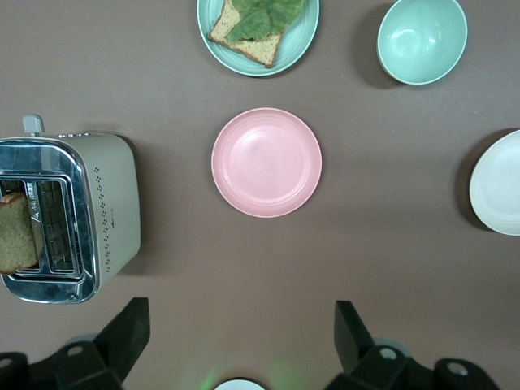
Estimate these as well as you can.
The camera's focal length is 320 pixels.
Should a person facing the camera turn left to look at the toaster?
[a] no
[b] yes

a

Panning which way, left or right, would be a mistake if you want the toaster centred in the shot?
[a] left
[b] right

b

